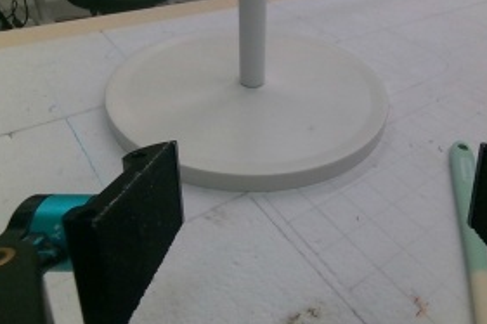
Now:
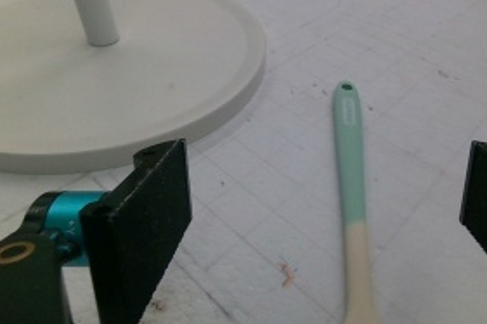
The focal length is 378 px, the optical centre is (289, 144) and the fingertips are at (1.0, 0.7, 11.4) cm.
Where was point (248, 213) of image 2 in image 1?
[382, 248]
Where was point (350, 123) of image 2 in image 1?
[469, 181]
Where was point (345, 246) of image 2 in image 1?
[471, 291]
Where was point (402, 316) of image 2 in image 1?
out of view
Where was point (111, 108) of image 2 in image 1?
[264, 141]
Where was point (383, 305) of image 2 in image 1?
out of view
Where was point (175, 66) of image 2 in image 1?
[313, 111]
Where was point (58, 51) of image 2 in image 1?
[217, 88]
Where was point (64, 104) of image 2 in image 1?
[227, 134]
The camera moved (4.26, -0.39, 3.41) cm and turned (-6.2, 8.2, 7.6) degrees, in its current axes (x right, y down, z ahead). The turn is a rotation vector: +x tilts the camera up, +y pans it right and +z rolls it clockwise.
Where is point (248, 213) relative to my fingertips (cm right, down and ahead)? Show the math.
In image 1: (382, 248)
Lens distortion: small
Corrected for the turn = (382, 248) rotated by (6.2, -8.2, -7.6) degrees = (335, 194)
Parallax in x = 335 − 248 = 87 px
Pixels from centre = 335 − 289 = 46 px
Depth = (focal length × move right − pixels from centre × move ahead) / parallax = (378 × 4.26 − 46 × 3.41) / 87 = (1610.28 − 156.86) / 87 = 1453.42 / 87 = 16.7 cm
Right of the camera = (x − centre x) × depth / focal length = (248 − 289) × 16.7 / 378 = -1.8 cm
Down from the camera = (y − centre y) × depth / focal length = (213 − 144) × 16.7 / 378 = 3.0 cm
Offset = (right, down, depth) − fingertips = (-1.8, 3.0, 16.7) − (1.0, 0.7, 11.4) = (-2.8, 2.3, 5.3) cm
Between the fingers? no
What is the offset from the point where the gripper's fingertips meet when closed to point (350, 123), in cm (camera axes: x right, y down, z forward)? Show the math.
In image 1: (469, 181)
Lens distortion: small
Corrected for the turn = (469, 181) rotated by (6.2, -8.2, -7.6) degrees = (407, 120)
Parallax in x = 407 − 350 = 57 px
Pixels from centre = 407 − 289 = 118 px
Depth = (focal length × move right − pixels from centre × move ahead) / parallax = (378 × 4.26 − 118 × 3.41) / 57 = (1610.28 − 402.38) / 57 = 1207.9 / 57 = 21.2 cm
Right of the camera = (x − centre x) × depth / focal length = (350 − 289) × 21.2 / 378 = 3.4 cm
Down from the camera = (y − centre y) × depth / focal length = (123 − 144) × 21.2 / 378 = -1.2 cm
Offset = (right, down, depth) − fingertips = (3.4, -1.2, 21.2) − (1.0, 0.7, 11.4) = (2.4, -1.9, 9.8) cm
Between the fingers? no
